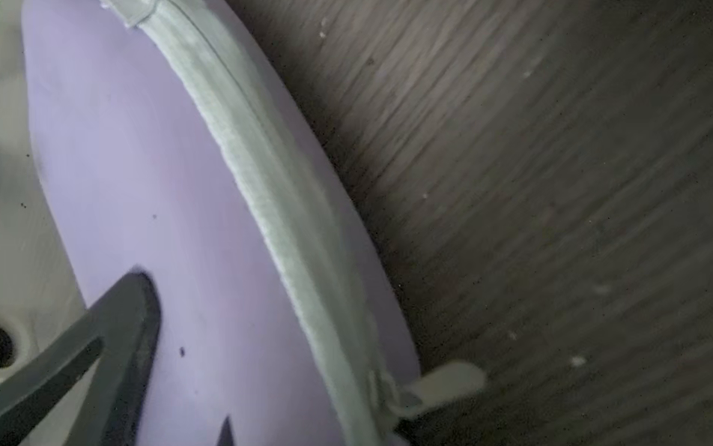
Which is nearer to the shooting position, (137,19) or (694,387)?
(694,387)

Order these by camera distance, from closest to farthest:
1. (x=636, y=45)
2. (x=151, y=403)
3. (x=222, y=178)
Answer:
1. (x=636, y=45)
2. (x=222, y=178)
3. (x=151, y=403)

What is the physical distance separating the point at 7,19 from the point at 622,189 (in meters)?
0.48

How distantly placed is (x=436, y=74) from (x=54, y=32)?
0.337ft

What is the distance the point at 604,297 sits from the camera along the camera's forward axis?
7.1cm

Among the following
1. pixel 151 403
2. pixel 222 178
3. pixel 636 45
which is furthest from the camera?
pixel 151 403

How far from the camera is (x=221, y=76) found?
0.09 metres

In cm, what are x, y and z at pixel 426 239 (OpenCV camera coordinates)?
(1.2, 0.2, 9.2)

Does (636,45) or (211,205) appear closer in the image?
(636,45)

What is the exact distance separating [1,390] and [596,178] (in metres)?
0.15

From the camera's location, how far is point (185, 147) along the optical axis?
89mm

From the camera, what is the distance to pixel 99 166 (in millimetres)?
121

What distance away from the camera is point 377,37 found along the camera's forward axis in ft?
0.31

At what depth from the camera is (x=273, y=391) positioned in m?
0.08

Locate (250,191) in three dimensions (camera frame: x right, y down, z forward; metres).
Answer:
(-0.017, -0.005, 0.080)

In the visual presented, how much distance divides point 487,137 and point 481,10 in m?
0.02

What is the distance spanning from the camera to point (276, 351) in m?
0.08

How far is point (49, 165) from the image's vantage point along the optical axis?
0.520ft

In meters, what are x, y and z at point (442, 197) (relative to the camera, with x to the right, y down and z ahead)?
(0.015, -0.005, 0.089)

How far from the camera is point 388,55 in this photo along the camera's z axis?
9.4 centimetres

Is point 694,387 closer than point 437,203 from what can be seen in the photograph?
Yes

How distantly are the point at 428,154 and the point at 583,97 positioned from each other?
0.03 metres
